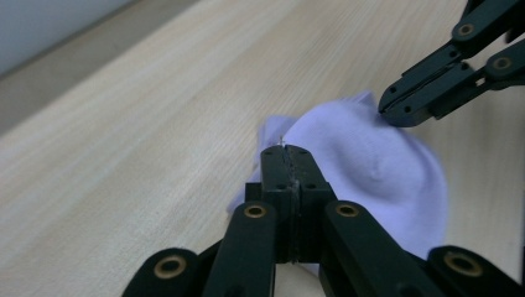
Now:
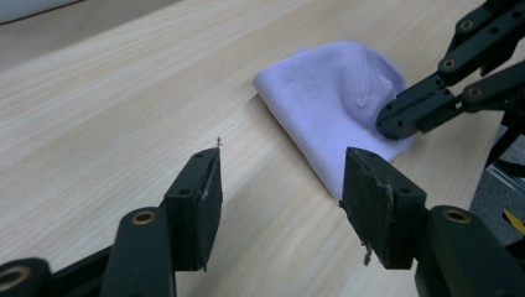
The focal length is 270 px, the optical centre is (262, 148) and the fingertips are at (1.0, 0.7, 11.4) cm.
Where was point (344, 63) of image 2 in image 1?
[333, 134]
